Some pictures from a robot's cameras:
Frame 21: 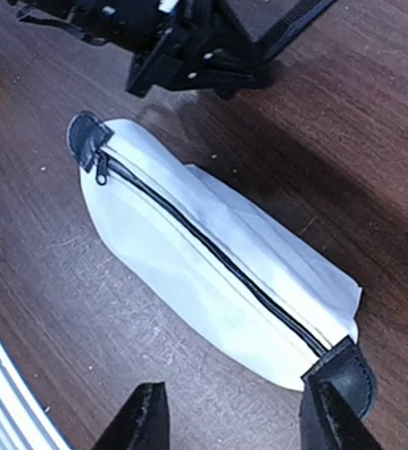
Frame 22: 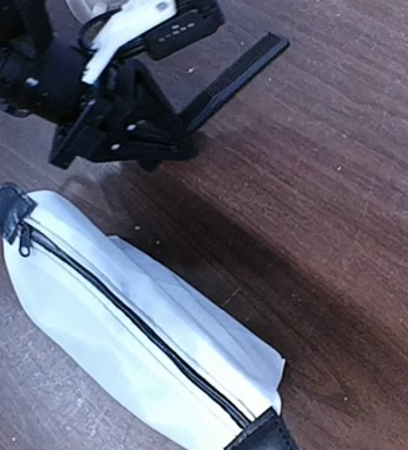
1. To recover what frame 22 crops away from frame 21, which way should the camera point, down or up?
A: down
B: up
A
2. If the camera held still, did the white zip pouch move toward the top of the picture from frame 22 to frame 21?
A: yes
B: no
A
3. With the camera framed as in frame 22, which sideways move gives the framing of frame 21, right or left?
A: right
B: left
B
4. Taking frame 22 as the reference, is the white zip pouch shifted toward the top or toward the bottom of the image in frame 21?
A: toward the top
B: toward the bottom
A
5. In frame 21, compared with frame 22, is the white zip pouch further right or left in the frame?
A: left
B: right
B
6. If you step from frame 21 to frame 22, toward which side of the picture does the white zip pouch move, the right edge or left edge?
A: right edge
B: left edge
B
